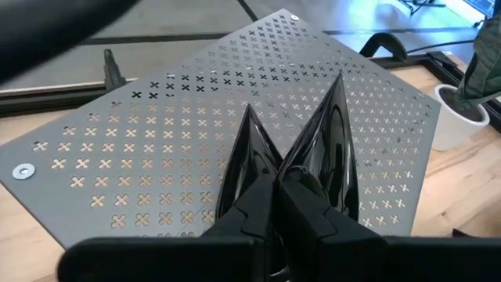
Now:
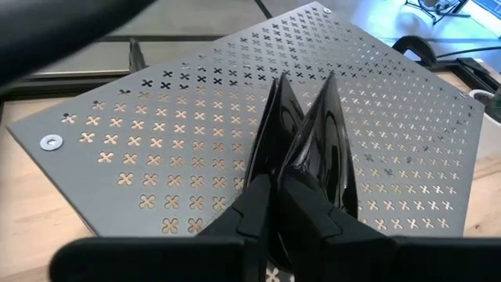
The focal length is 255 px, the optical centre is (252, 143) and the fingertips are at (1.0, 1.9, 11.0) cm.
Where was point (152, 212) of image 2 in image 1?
[124, 230]
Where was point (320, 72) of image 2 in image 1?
[294, 74]
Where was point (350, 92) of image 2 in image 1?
[321, 91]
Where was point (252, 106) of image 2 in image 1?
[232, 110]
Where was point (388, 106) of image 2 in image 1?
[350, 111]
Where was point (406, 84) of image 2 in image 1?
[368, 88]
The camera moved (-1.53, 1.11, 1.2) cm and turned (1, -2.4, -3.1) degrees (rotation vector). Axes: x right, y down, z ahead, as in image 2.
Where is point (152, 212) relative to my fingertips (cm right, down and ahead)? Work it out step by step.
Same point in image 1: (124, 230)
Lens distortion: small
With the camera's turn undone = (124, 230) rotated by (-1, 2.4, 3.1) degrees = (132, 226)
Parallax in x = 132 - 152 = -20 px
Pixels from centre = 132 - 252 = -120 px
Depth = (focal length × move right - pixels from centre × move ahead) / parallax = (255 × (-1.53) - (-120) × 1.2) / (-20) = (-390.15 - (-144)) / (-20) = -246.15 / (-20) = 12.3 cm
Right of the camera = (x - centre x) × depth / focal length = (152 - 252) × 12.3 / 255 = -4.8 cm
Down from the camera = (y - centre y) × depth / focal length = (212 - 143) × 12.3 / 255 = 3.3 cm
Offset = (right, down, depth) - fingertips = (-4.8, 3.3, 12.3) - (1.0, 1.9, 11.0) = (-5.8, 1.4, 1.3) cm
Between the fingers? no
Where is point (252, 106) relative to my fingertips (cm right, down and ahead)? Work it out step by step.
Same point in image 1: (232, 110)
Lens distortion: small
With the camera's turn undone = (232, 110) rotated by (-1, 2.4, 3.1) degrees = (244, 114)
Parallax in x = 244 - 252 = -8 px, too small to triangulate
Estimated depth ≈ 16.8 cm
Right of the camera = (x - centre x) × depth / focal length = (252 - 252) × 16.8 / 255 = 0.0 cm
Down from the camera = (y - centre y) × depth / focal length = (106 - 143) × 16.8 / 255 = -2.4 cm
Offset = (right, down, depth) - fingertips = (0.0, -2.4, 16.8) - (1.0, 1.9, 11.0) = (-1.0, -4.3, 5.8) cm
Between the fingers? no
